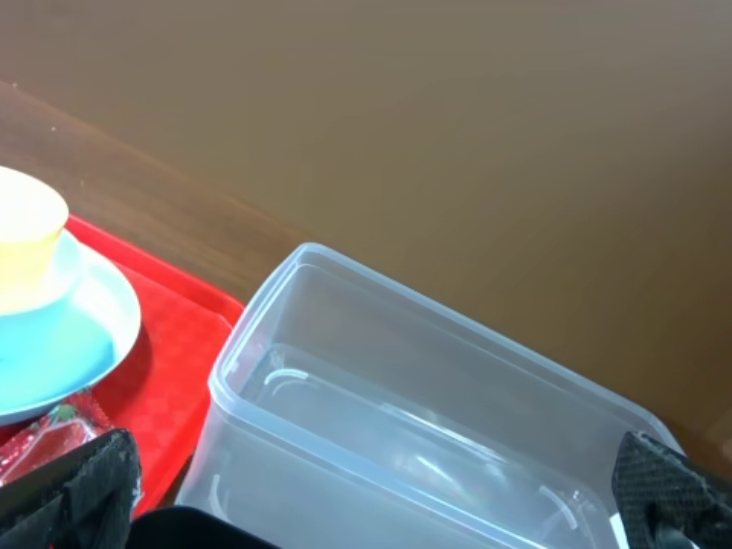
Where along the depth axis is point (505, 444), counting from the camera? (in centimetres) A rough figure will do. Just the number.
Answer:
40
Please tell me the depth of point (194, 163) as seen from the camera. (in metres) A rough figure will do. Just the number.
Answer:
0.61
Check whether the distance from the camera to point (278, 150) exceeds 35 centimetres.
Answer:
Yes.
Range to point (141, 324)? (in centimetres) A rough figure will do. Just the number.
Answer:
36
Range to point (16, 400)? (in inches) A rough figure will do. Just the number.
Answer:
10
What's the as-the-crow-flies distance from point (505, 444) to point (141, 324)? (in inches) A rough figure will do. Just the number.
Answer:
12
